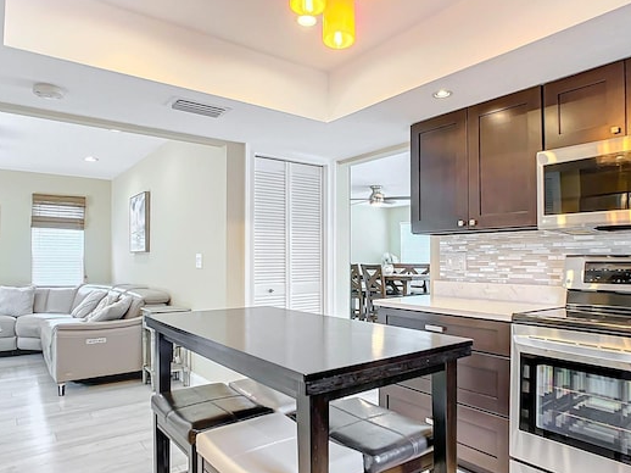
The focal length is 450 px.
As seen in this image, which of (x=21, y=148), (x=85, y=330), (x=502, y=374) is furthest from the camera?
(x=21, y=148)

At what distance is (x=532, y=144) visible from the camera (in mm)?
2468

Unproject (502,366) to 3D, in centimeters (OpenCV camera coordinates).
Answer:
(96, 67, 226)

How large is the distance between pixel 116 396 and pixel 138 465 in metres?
1.51

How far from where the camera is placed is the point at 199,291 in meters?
4.25

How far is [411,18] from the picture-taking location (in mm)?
2443

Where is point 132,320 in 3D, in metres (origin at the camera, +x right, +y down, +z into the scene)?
(-1.80, 0.82, 4.38)

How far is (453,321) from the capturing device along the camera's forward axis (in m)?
2.49

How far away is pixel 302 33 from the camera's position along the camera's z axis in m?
2.62

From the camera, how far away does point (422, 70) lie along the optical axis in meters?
2.47

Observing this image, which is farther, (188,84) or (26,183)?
(26,183)

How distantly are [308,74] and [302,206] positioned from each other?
5.19 feet

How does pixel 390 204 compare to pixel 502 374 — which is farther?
pixel 390 204

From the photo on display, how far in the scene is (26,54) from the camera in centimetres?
215

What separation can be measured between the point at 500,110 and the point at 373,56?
0.83 metres

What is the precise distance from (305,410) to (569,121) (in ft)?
6.90

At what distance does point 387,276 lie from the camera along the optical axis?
776cm

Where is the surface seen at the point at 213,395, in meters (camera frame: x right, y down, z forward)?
(-0.41, 0.64, 1.78)

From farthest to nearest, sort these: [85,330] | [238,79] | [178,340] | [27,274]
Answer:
[27,274], [85,330], [238,79], [178,340]

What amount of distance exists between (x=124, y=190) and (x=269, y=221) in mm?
3363

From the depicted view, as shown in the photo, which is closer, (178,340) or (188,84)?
(178,340)

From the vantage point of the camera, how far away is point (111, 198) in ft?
23.6

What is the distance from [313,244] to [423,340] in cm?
319
